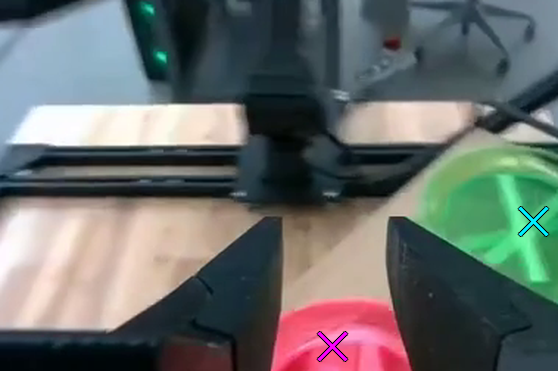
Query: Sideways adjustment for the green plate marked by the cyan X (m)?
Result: 0.160 to the right
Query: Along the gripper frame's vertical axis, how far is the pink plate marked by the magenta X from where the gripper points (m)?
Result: 0.148 down
